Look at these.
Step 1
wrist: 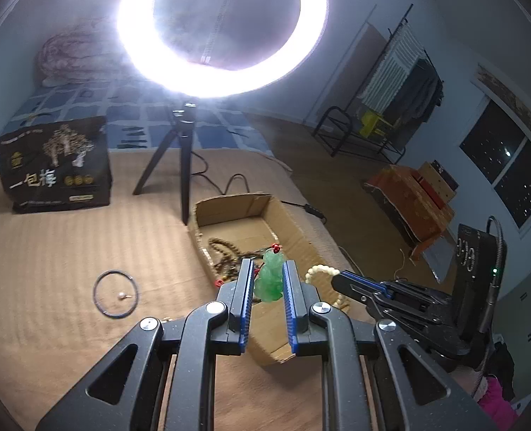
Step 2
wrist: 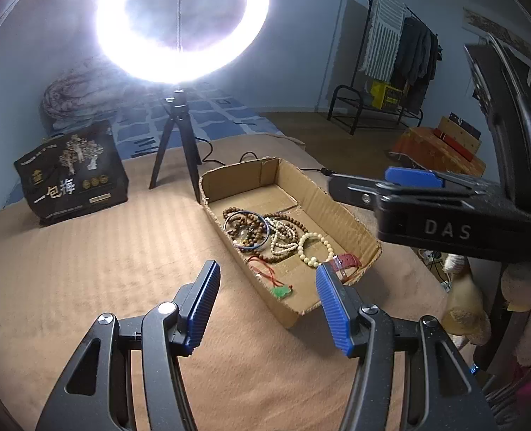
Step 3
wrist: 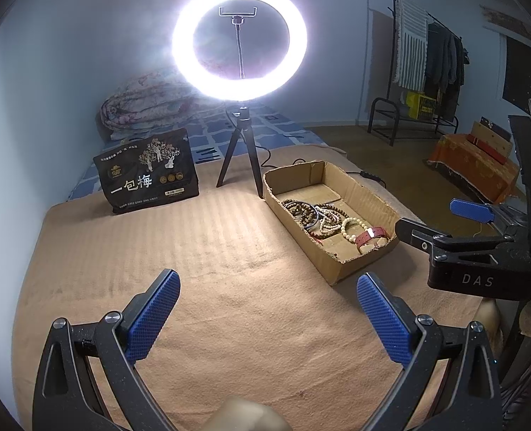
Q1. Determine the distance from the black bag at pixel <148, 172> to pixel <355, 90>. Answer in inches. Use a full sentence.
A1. A straight line from the black bag at pixel <148, 172> to pixel <355, 90> would be 82.9 inches long.

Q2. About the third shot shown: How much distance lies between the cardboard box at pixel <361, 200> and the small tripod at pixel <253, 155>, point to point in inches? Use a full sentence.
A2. The cardboard box at pixel <361, 200> and the small tripod at pixel <253, 155> are 9.9 inches apart.

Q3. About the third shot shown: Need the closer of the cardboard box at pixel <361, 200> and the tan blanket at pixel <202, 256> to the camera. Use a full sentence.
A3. Between the cardboard box at pixel <361, 200> and the tan blanket at pixel <202, 256>, the one more in the foreground is the tan blanket.

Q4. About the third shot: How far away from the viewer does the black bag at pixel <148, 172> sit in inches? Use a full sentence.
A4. The black bag at pixel <148, 172> appears at a camera distance of 17.4 inches.

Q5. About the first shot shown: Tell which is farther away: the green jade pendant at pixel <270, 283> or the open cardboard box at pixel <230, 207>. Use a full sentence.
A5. Between the green jade pendant at pixel <270, 283> and the open cardboard box at pixel <230, 207>, the greater distance from the camera belongs to the open cardboard box.

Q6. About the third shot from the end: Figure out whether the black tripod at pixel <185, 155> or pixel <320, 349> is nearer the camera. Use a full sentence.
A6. Between pixel <320, 349> and the black tripod at pixel <185, 155>, the lens is nearest to pixel <320, 349>.

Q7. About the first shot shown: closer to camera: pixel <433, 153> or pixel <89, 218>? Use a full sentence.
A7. Between pixel <433, 153> and pixel <89, 218>, the one closer to the camera is pixel <89, 218>.

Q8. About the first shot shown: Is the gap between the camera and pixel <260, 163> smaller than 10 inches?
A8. no

